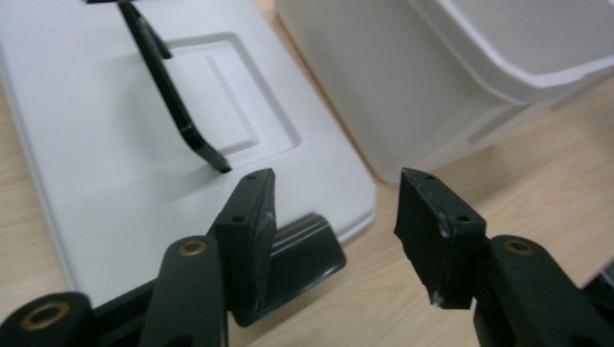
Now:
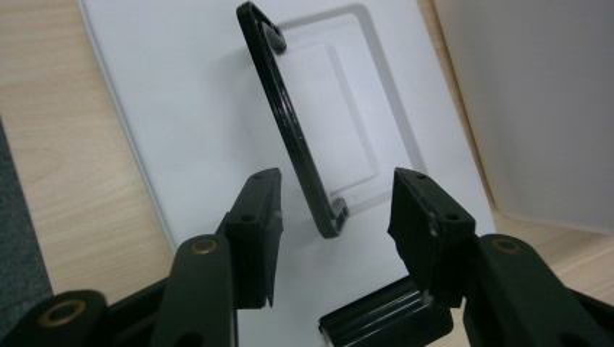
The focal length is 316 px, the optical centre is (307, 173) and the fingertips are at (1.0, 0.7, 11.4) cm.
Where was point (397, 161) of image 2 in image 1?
[275, 133]
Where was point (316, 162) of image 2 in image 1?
[207, 139]
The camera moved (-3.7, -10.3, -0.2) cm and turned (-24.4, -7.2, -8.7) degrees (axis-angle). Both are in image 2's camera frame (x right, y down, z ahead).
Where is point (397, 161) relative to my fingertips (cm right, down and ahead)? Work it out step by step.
Same point in image 1: (275, 133)
Lens distortion: small
Without the rotation = (275, 133) rotated by (24.4, 7.2, 8.7) degrees = (332, -23)
Parallax in y = -23 - 161 = -184 px
Pixels from centre = -23 - 173 = -196 px
Depth = (focal length * move down - pixels from centre * move ahead) / parallax = (316 * (-10.3) - (-196) * (-0.2)) / (-184) = (-3254.8 - 39.2) / (-184) = -3294 / (-184) = 17.9 cm
Right of the camera = (x - centre x) * depth / focal length = (397 - 307) * 17.9 / 316 = 5.1 cm
Down from the camera = (y - centre y) * depth / focal length = (161 - 173) * 17.9 / 316 = -0.7 cm
From the fingertips = (right, down, depth) - fingertips = (5.1, -0.7, 17.9) - (1.0, 0.7, 11.4) = (4.1, -1.4, 6.5) cm
Is that point where the fingertips would close? no
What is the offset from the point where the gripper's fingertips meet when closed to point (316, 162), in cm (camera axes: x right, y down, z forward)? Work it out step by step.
Same point in image 1: (207, 139)
Lens distortion: small
Without the rotation = (207, 139) rotated by (24.4, 7.2, 8.7) degrees = (255, -24)
Parallax in y = -24 - 162 = -186 px
Pixels from centre = -24 - 173 = -197 px
Depth = (focal length * move down - pixels from centre * move ahead) / parallax = (316 * (-10.3) - (-197) * (-0.2)) / (-186) = (-3254.8 - 39.4) / (-186) = -3294.2 / (-186) = 17.7 cm
Right of the camera = (x - centre x) * depth / focal length = (316 - 307) * 17.7 / 316 = 0.5 cm
Down from the camera = (y - centre y) * depth / focal length = (162 - 173) * 17.7 / 316 = -0.6 cm
From the fingertips = (right, down, depth) - fingertips = (0.5, -0.6, 17.7) - (1.0, 0.7, 11.4) = (-0.5, -1.3, 6.3) cm
Is that point where the fingertips would close? no
